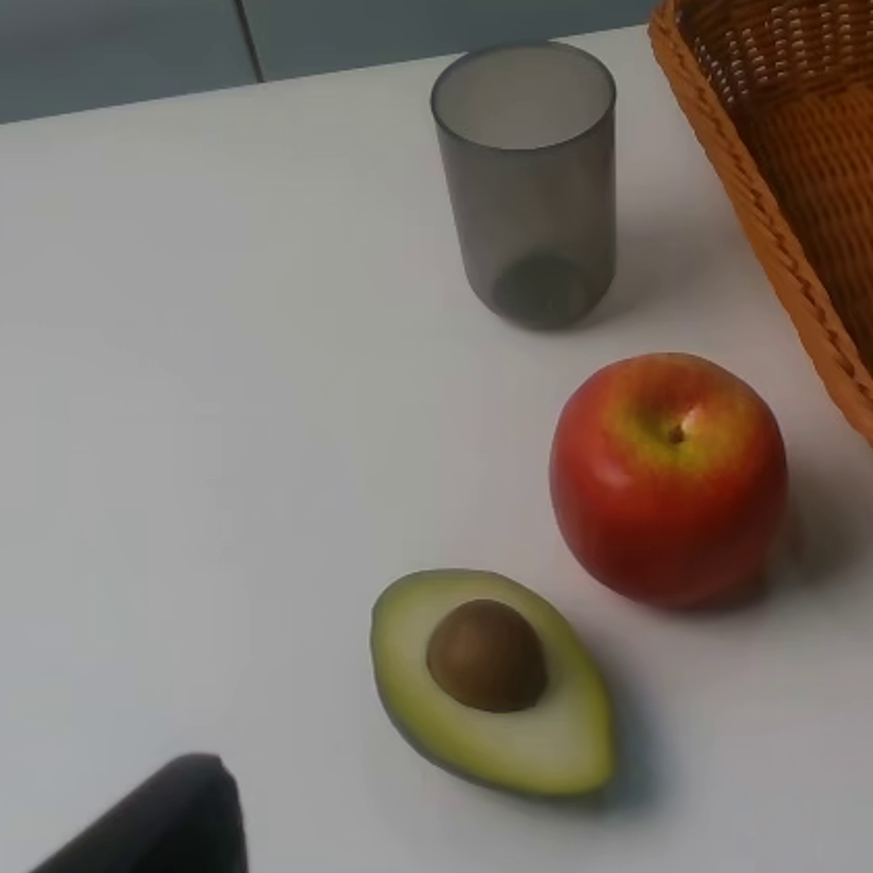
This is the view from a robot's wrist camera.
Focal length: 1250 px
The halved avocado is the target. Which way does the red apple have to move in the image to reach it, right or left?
left

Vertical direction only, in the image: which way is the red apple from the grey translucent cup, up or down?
down

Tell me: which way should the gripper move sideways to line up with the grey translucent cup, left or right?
left

